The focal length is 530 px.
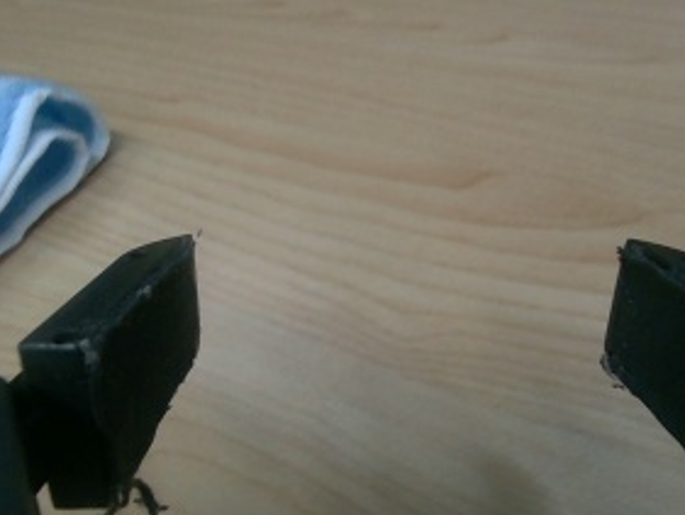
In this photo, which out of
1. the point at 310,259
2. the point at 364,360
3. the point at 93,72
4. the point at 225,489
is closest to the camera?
the point at 225,489

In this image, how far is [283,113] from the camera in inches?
8.51

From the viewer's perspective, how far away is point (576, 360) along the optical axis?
0.458 ft

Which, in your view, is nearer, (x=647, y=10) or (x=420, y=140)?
(x=420, y=140)

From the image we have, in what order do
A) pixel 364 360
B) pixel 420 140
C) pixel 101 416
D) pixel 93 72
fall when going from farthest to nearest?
pixel 93 72 > pixel 420 140 > pixel 364 360 > pixel 101 416

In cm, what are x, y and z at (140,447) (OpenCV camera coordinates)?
(-2.8, 2.7, 7.5)

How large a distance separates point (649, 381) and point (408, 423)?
61 mm

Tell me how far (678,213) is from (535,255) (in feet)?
0.175

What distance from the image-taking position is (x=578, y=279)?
156 mm

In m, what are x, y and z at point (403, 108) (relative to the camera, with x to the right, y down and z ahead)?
(0.025, -0.061, 0.215)

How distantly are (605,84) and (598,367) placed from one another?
0.451 feet

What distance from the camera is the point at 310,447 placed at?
12.9 centimetres

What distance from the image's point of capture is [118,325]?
6.8 centimetres

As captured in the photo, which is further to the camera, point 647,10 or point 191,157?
point 647,10

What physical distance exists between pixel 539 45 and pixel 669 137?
3.04 inches

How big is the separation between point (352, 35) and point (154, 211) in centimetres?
13.5

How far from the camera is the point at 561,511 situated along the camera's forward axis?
0.383 feet

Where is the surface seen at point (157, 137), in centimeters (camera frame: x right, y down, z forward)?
(-7.4, -4.8, 21.0)

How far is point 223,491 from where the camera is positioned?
123 mm

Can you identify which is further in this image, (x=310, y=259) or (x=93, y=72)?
(x=93, y=72)

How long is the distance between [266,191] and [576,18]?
18.3 centimetres

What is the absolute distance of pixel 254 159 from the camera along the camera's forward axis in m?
0.198

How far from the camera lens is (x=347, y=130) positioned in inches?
8.16
